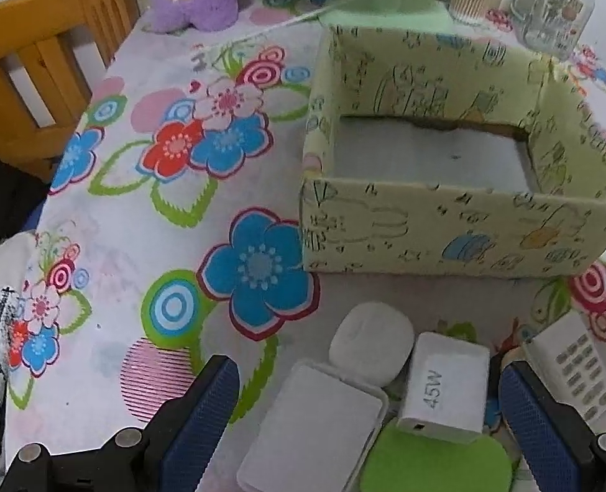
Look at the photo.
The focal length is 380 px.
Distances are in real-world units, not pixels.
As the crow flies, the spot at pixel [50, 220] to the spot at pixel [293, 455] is 28.6 centimetres.
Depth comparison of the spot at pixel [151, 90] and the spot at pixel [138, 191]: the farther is the spot at pixel [151, 90].
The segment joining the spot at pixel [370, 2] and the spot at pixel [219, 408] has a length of 45.6 centimetres.
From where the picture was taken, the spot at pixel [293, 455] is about 17.7 centimetres away.
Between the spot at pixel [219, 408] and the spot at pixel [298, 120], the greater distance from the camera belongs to the spot at pixel [298, 120].
